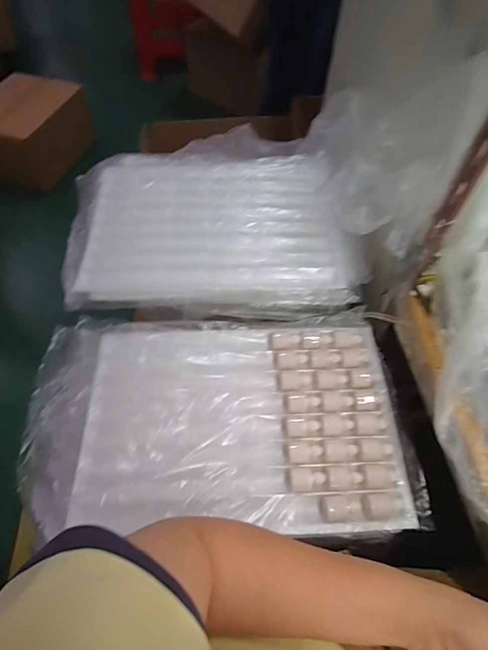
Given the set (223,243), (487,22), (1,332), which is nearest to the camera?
(487,22)

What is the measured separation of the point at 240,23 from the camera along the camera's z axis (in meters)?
1.622

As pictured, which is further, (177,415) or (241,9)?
(241,9)

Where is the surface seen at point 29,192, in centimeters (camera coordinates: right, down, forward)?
(-98.2, -60.6, 178.9)

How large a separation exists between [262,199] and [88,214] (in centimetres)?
33.3

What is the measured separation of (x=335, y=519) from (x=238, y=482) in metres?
0.131

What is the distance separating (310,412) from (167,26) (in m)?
2.349

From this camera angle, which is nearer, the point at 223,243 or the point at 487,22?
the point at 487,22

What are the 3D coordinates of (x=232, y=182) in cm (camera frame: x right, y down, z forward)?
(-2.3, -28.8, 79.0)

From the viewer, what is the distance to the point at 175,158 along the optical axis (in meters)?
0.822

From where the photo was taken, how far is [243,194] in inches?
30.76

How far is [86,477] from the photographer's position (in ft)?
1.689

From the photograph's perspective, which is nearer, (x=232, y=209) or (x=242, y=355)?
(x=242, y=355)

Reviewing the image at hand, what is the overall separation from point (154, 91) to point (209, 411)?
2.308m

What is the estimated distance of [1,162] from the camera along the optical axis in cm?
170.8

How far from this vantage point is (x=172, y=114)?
2.376m

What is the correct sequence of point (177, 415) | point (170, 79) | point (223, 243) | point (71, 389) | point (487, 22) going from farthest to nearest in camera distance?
point (170, 79) → point (223, 243) → point (71, 389) → point (177, 415) → point (487, 22)

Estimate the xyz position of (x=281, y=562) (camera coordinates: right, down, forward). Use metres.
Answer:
(0.030, 0.194, 0.319)

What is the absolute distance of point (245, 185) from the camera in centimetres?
79.2

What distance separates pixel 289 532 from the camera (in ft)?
1.624

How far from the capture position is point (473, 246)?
1.622 feet

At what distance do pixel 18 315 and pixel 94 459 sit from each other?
4.071 ft

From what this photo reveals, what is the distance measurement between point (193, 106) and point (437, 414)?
2476 mm
